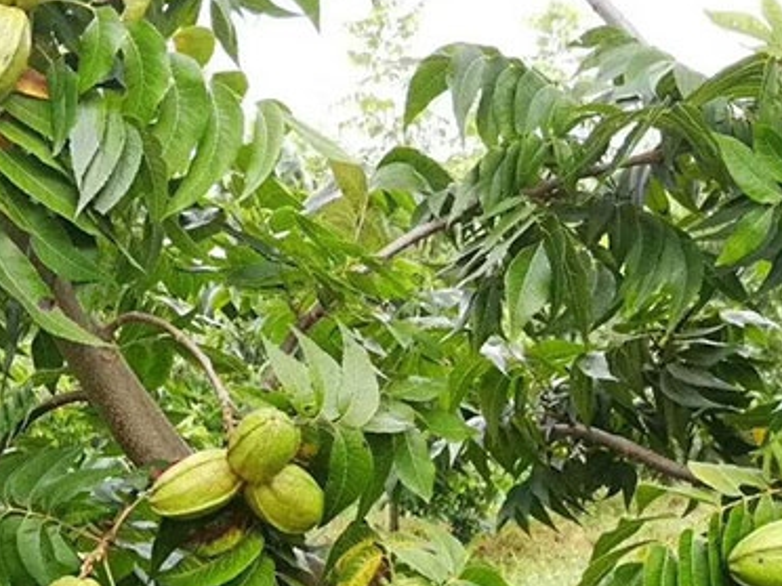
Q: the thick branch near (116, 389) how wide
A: That'd be about 0.024 m.
